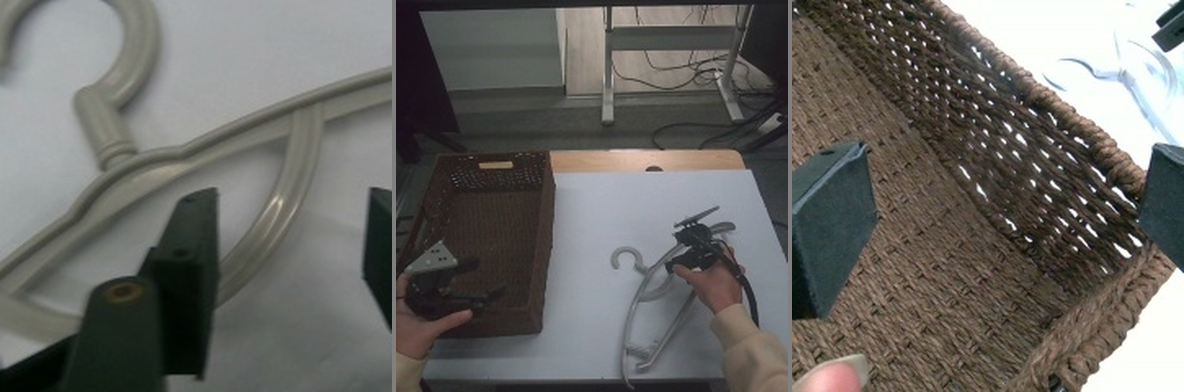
Determine whether point (x=192, y=240) or point (x=221, y=53) is closer to the camera.
(1) point (x=221, y=53)
(2) point (x=192, y=240)

2

What's the range from the camera to the curved inner brace near (x=285, y=205)?
(1) 0.48 meters
(2) 0.90 meters
(3) 0.25 meters
(4) 0.13 meters

4

How far is point (x=327, y=147) from where the picture was taken?
(1) 0.06 meters
(2) 0.03 meters
(3) 0.13 meters

3

